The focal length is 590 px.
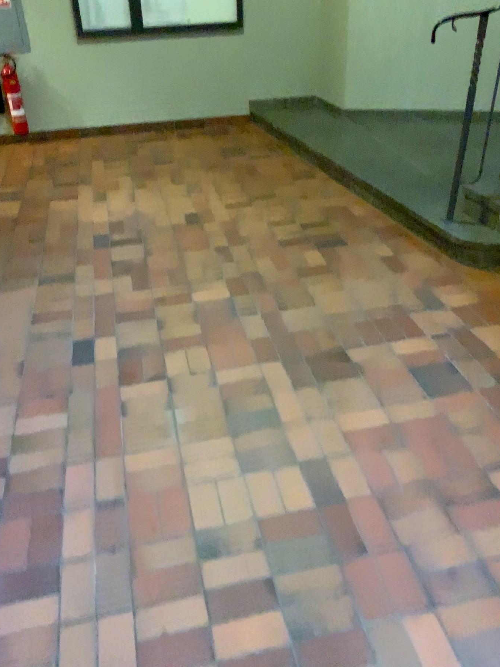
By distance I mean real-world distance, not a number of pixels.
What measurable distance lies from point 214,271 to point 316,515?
172cm

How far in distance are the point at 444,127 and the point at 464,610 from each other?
4032 millimetres

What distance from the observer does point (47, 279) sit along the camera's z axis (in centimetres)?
324

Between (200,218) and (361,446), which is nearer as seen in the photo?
(361,446)

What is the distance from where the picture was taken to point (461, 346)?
8.58 feet

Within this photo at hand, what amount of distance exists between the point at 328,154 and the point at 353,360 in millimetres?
2490

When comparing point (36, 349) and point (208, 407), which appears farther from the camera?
point (36, 349)

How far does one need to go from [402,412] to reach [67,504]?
1.26 metres

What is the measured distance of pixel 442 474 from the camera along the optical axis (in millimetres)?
2005

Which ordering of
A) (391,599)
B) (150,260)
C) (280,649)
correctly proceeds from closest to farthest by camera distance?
1. (280,649)
2. (391,599)
3. (150,260)

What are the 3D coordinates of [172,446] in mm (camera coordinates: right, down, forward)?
(-284, 414, 2166)

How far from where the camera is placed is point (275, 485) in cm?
199

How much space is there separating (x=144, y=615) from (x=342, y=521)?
0.65m

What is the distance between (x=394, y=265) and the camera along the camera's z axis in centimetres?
326

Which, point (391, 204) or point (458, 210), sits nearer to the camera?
point (458, 210)

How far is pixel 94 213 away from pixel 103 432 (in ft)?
7.17

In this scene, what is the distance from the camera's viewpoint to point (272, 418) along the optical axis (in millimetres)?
2272

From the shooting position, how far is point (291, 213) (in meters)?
3.89

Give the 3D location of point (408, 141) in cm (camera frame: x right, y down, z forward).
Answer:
(122, -149, 455)

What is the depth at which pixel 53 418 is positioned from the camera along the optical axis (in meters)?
2.29

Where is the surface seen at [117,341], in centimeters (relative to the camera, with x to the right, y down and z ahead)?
(-61, 3, 273)

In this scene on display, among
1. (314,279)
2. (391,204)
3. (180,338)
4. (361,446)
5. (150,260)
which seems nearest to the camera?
(361,446)

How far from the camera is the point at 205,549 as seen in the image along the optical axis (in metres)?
1.79
